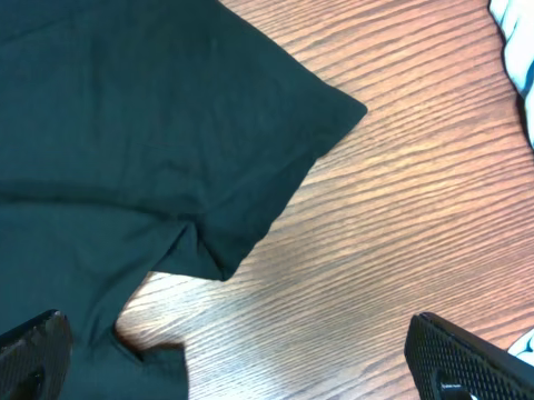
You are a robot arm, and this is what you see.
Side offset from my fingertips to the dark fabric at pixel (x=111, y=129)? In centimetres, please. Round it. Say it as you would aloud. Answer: Left eleven centimetres.
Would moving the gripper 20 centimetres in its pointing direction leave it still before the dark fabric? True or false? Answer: True.
